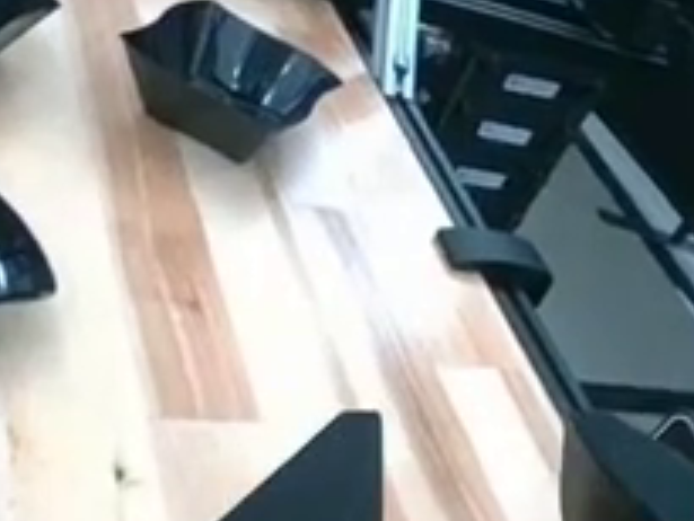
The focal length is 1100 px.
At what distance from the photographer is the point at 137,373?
0.390 metres

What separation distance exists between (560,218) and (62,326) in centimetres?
219.3

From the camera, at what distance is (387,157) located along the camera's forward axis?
1.925 ft

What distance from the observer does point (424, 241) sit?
53.7cm

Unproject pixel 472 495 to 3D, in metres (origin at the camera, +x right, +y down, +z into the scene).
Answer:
(0.047, 0.088, 0.409)

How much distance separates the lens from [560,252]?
2.376 m

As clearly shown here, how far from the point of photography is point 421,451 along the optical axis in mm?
416

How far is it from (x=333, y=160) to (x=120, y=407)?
0.222 meters

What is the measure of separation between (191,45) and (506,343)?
211mm

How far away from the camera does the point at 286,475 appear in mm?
89

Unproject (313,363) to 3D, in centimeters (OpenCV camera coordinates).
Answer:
(-1.3, 4.1, 43.3)

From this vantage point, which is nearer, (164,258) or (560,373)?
(164,258)

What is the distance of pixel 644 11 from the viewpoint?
0.795 m

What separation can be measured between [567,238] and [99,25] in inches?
77.75

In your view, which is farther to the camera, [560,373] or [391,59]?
[391,59]

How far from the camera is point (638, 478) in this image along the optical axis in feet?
0.288

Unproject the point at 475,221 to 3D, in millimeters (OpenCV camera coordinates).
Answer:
(67, -20, 573)

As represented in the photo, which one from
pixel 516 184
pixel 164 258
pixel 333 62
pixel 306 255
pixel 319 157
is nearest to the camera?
pixel 164 258

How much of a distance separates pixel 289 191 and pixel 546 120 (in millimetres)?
352

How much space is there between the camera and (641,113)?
276.0 centimetres

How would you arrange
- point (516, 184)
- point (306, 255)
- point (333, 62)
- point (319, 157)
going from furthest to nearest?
point (516, 184) → point (333, 62) → point (319, 157) → point (306, 255)

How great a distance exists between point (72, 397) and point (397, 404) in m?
0.130

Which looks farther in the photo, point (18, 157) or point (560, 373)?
point (560, 373)
